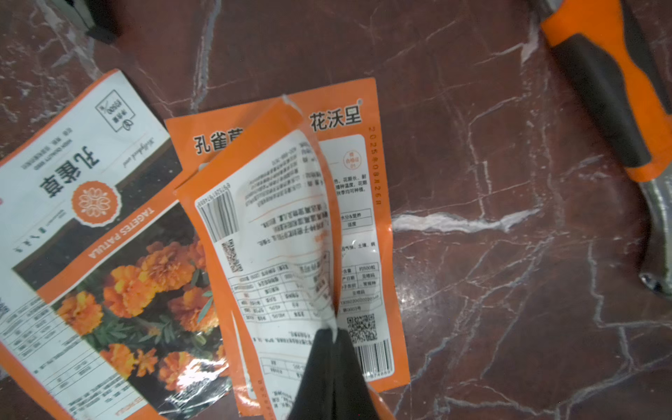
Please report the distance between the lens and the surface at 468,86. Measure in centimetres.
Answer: Around 12.5 cm.
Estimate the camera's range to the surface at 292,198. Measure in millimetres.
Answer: Around 99 mm.
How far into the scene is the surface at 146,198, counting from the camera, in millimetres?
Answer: Around 134 mm.
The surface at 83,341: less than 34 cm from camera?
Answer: Yes.
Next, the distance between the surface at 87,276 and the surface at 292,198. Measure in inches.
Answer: Around 5.5 in.
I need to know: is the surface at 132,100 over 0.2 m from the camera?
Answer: No.
